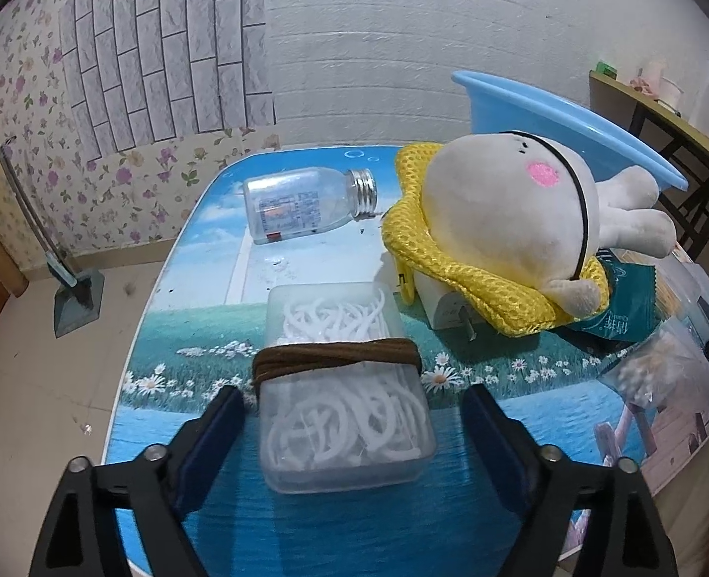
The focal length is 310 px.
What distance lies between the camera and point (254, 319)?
145 mm

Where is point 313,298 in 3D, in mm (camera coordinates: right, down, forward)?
(-16, 4, 119)

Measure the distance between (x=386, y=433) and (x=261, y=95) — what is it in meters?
0.785

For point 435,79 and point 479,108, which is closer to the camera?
point 479,108

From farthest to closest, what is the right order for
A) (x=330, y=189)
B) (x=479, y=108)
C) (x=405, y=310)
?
(x=479, y=108)
(x=330, y=189)
(x=405, y=310)

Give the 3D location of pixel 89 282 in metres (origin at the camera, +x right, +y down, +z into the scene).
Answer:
(-0.971, -0.041, 0.805)

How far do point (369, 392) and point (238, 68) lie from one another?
0.784 meters

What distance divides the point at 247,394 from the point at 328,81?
0.734m

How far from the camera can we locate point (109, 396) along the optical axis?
0.625 m

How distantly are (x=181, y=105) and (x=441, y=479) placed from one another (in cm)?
89.0

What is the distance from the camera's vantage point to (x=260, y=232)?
0.178 m

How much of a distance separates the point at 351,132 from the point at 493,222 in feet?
2.417

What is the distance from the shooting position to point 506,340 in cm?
13.6

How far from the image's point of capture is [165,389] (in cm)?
11.6

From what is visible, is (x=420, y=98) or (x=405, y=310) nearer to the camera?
(x=405, y=310)

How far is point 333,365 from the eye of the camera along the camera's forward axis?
0.311ft

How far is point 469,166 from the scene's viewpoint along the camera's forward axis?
0.097 metres

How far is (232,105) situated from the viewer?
62.8 centimetres

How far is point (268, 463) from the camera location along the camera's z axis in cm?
7.6

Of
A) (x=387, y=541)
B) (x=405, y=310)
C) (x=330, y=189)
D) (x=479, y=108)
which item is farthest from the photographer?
(x=479, y=108)

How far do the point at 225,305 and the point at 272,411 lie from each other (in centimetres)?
8.4

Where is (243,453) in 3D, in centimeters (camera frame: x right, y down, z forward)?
(-4.3, 6.3, 10.0)

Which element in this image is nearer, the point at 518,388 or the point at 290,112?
the point at 518,388
